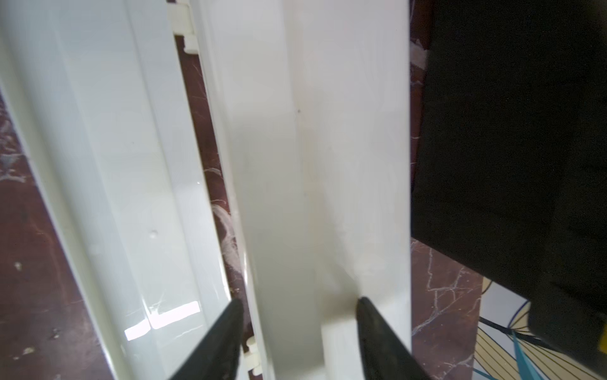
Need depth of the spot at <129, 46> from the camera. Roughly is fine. 5 inches.
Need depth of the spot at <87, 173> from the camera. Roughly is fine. 5 inches.
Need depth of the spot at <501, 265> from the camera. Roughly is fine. 5 inches.
